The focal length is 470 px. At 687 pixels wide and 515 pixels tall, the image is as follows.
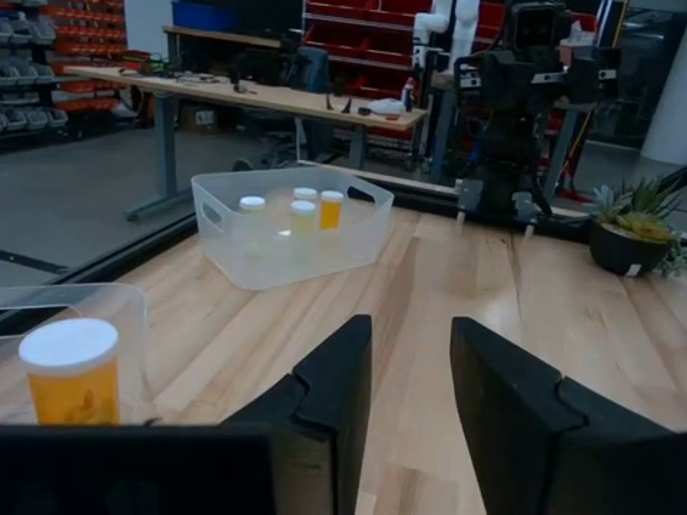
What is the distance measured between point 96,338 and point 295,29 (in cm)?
549.8

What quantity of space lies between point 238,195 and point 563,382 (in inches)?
20.28

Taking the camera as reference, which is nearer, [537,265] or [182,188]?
[537,265]

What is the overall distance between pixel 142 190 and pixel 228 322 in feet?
11.12

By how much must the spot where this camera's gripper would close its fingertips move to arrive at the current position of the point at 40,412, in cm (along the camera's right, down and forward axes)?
(-17.7, 6.2, 14.4)

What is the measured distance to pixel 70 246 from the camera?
2558 mm

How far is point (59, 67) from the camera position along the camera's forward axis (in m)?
4.39

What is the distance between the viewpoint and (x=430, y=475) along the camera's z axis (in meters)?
0.28

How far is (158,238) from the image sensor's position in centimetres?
53.2

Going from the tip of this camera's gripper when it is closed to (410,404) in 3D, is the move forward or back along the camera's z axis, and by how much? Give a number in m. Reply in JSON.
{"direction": "forward", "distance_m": 0.227}

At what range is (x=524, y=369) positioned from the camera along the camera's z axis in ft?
0.24

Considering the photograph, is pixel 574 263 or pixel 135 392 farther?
pixel 574 263

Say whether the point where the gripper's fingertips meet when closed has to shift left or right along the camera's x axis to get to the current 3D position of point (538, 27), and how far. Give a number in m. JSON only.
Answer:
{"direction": "right", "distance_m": 0.202}

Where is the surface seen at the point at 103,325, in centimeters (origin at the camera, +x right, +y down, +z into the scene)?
(-13.6, 3.9, 27.2)

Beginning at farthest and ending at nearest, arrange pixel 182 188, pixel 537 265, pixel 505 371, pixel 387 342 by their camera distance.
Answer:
pixel 182 188
pixel 537 265
pixel 387 342
pixel 505 371

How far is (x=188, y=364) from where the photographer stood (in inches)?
13.84

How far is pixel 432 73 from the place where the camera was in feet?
8.19

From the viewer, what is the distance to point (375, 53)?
4.82 m

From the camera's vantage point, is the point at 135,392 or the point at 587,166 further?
the point at 587,166

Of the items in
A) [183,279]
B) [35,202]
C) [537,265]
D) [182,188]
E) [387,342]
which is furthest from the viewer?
[182,188]

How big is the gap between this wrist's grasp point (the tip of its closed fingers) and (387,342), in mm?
301

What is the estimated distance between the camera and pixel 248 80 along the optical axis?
10.693 ft

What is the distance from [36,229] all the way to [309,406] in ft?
10.38

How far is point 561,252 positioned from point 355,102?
2121mm

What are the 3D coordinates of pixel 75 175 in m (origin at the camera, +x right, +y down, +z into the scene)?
(-2.023, -0.622, 3.638)

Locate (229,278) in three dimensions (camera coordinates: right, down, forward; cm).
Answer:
(-11.5, 2.1, 48.2)

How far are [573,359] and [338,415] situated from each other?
0.41m
